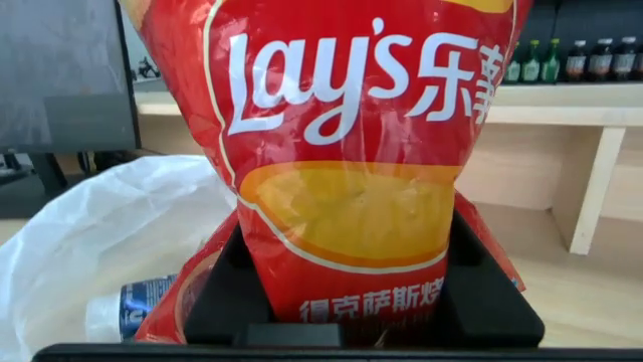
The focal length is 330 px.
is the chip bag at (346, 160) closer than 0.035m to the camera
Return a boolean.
False
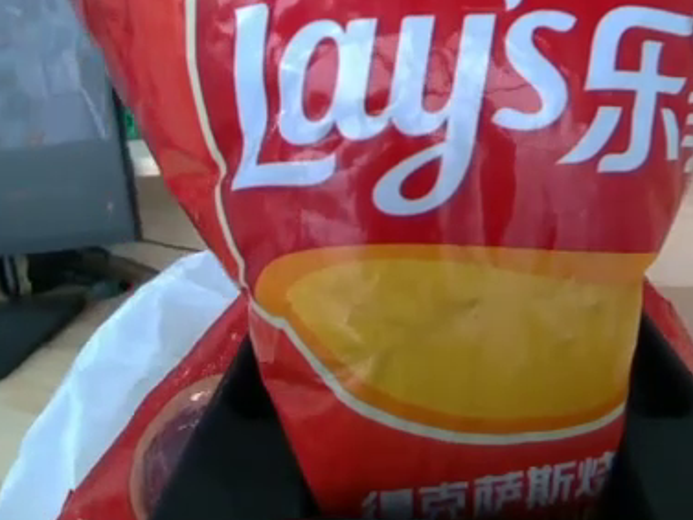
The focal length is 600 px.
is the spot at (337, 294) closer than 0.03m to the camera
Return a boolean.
False
